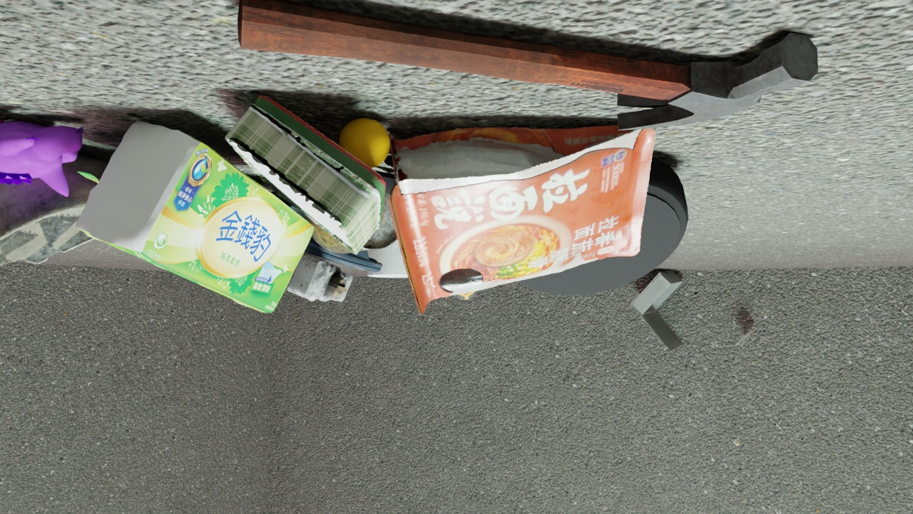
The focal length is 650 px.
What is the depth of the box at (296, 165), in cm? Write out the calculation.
Edge pixels: (237, 121), (376, 231)
Actual span ≈ 15.0 cm
Span in the image = √((376 - 237)² + (231 - 121)²) = 177 px
Depth = focal length · actual span / span in the image = 650 · 15.0 / 177 = 55.1 cm
